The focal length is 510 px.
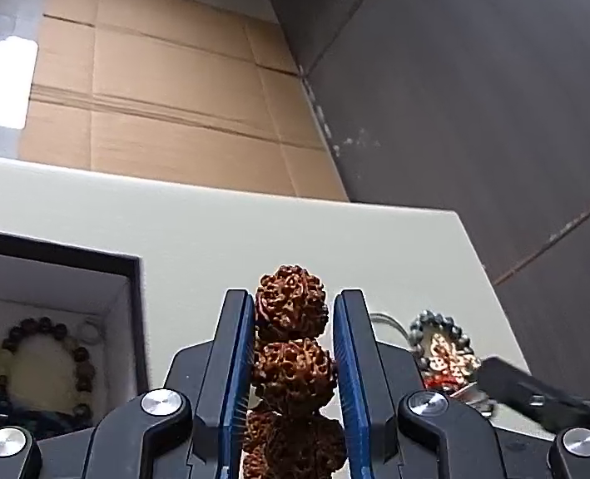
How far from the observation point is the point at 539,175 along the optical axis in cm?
74.3

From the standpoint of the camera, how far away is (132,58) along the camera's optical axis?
1021 millimetres

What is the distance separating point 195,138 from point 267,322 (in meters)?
0.910

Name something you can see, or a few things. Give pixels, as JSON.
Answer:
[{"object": "brown knobbly seed-bead bracelet", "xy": [291, 348]}]

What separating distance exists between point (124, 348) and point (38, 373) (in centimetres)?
4.6

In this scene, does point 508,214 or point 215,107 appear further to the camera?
point 215,107

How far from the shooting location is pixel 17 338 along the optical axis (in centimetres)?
20.4

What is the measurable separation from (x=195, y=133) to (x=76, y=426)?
2.825 feet

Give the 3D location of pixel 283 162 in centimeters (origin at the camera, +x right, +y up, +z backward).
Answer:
(-2.5, 16.3, -108.4)

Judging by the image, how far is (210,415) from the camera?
0.080m

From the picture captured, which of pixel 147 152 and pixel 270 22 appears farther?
pixel 270 22

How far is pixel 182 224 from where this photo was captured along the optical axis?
0.298 metres

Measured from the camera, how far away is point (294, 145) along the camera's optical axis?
3.730 feet

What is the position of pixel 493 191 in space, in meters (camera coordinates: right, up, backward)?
(0.334, 0.074, -0.818)

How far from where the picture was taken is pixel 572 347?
0.678 m

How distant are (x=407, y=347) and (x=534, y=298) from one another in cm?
50.4

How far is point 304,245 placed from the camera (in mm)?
342

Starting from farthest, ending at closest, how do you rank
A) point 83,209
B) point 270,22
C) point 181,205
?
point 270,22 → point 181,205 → point 83,209
